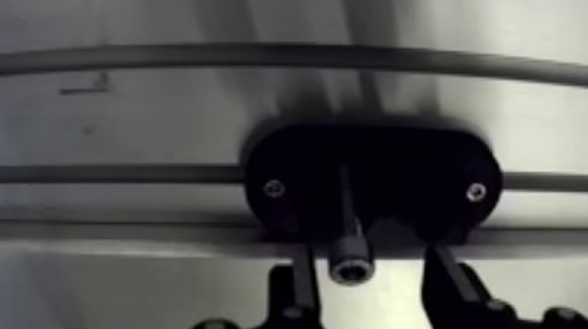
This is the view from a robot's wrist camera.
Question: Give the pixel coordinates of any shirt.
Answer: I don't see any shirt in this image.

Question: Where in the image do you see a bolt, and how far from the camera (in cm)?
Answer: (347, 254), 18.3cm

